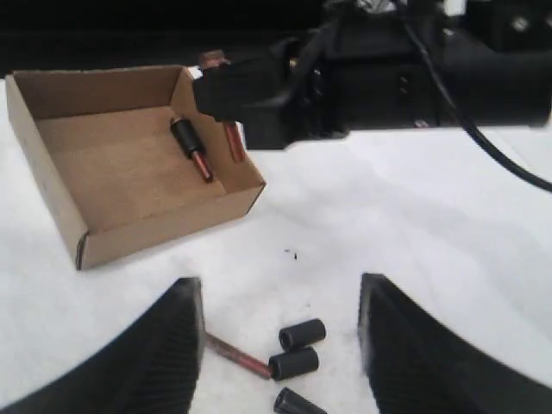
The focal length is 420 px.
(1) What's the distance from my viewpoint to the box at (x=165, y=229)?
A) 17.4 inches
B) 12.4 inches
C) 24.3 inches
D) 8.8 inches
Solution: B
(2) The loose bolt at (x=237, y=354) vs the spot at pixel (x=461, y=74), which is nearer the lens?
A) the loose bolt at (x=237, y=354)
B) the spot at pixel (x=461, y=74)
Solution: B
(3) the depth at the spot at pixel (x=409, y=249)?
A) 31.7 inches
B) 9.5 inches
C) 17.3 inches
D) 5.2 inches
Solution: C
(4) Which of the two, the spot at pixel (x=148, y=171) or the spot at pixel (x=92, y=332), is further from the camera?
A) the spot at pixel (x=92, y=332)
B) the spot at pixel (x=148, y=171)
Solution: B
